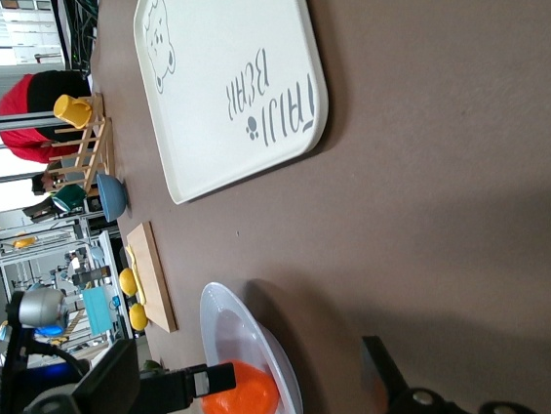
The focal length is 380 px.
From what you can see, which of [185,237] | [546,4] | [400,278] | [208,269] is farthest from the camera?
[185,237]

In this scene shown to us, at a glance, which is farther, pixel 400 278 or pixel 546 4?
pixel 400 278

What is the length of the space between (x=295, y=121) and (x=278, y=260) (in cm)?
12.7

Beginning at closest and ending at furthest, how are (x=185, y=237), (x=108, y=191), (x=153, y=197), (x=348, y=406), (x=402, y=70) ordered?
(x=402, y=70), (x=348, y=406), (x=185, y=237), (x=153, y=197), (x=108, y=191)

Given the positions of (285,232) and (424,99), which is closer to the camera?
(424,99)

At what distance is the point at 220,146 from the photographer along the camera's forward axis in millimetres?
374

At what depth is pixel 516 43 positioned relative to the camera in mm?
132

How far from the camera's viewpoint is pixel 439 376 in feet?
0.641

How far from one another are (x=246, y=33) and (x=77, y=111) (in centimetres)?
90.0

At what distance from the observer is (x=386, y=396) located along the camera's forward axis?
11.5 centimetres

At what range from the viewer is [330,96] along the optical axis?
224 mm

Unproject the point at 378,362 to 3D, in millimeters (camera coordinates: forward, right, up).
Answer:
(125, 34, -52)

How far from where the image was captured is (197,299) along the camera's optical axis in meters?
0.588

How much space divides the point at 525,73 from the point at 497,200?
48 mm

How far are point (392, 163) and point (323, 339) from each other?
15.7cm

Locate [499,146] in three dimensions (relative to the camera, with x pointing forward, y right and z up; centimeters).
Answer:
(14.5, 8.7, 2.3)

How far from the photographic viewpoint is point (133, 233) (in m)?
0.942

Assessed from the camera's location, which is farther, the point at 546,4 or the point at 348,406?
the point at 348,406

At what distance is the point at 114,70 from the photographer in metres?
0.799

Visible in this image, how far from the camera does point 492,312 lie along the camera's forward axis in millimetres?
162

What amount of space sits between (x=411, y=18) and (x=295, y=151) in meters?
0.109

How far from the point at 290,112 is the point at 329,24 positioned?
0.063 metres

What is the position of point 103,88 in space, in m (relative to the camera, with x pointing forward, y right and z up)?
(0.980, -0.450, 0.310)
